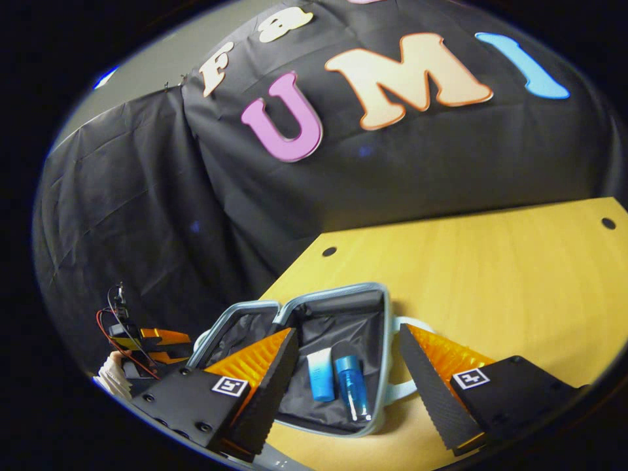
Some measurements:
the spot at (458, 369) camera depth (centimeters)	6.5
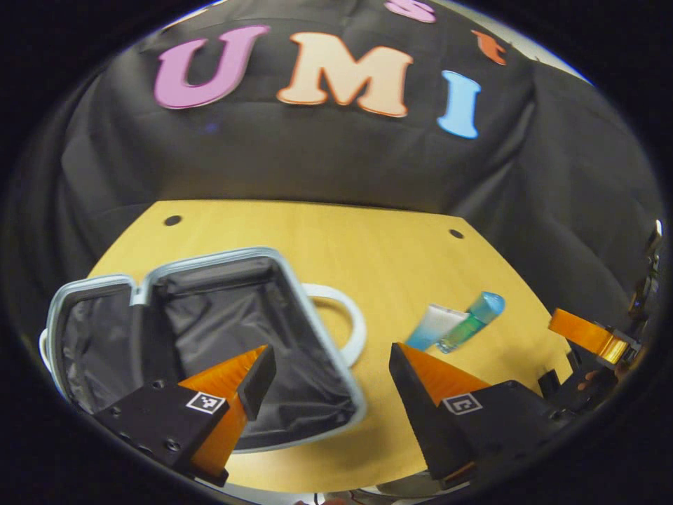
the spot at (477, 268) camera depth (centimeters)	50.9
